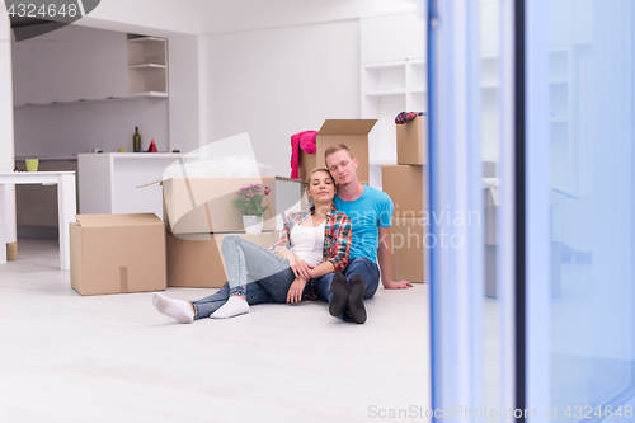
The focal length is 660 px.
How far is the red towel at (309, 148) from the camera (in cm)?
367.6
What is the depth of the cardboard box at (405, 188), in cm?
360.4
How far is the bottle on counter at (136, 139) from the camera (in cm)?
673.0
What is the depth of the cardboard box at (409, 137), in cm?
356.6
